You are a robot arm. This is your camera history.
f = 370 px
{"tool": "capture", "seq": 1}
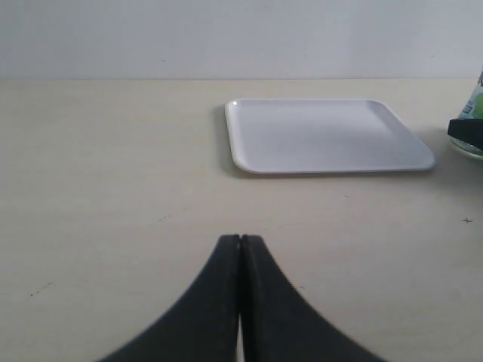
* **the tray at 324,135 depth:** 51.7 cm.
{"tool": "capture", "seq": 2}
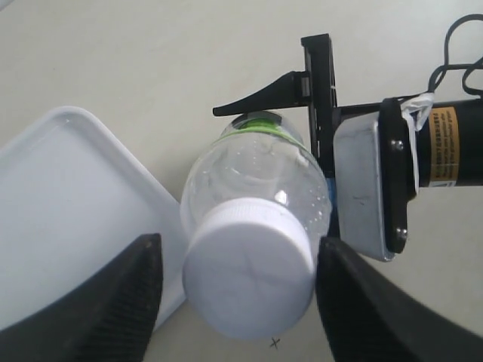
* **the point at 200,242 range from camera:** 10.1 cm.
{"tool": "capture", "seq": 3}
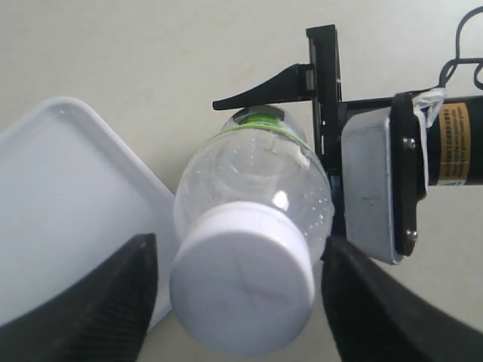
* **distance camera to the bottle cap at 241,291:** 9.2 cm.
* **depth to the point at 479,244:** 33.1 cm.
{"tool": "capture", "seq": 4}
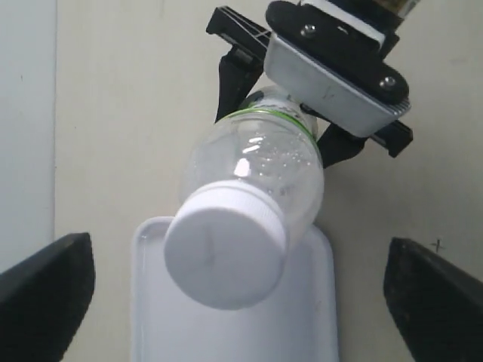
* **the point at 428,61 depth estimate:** 30.5 cm.
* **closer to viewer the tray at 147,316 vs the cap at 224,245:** The cap.
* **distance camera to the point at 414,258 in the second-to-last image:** 32.4 cm.
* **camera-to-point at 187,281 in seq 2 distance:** 10.3 cm.
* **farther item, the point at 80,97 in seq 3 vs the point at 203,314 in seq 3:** The point at 80,97 in seq 3.
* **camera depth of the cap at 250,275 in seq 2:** 10.1 cm.
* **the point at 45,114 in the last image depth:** 42.0 cm.
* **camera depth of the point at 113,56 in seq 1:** 62.0 cm.
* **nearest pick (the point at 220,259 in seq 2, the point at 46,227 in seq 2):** The point at 220,259 in seq 2.
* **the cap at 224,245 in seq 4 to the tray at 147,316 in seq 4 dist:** 29.3 cm.
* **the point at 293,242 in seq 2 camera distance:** 10.0 cm.
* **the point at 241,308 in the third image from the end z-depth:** 10.3 cm.
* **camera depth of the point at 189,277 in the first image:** 31.6 cm.
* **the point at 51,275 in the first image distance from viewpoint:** 31.2 cm.
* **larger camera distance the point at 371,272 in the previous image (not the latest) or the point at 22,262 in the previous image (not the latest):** The point at 22,262 in the previous image (not the latest).
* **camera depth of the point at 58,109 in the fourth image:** 42.5 cm.
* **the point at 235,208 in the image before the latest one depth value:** 9.9 cm.
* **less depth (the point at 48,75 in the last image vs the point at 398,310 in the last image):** The point at 398,310 in the last image.
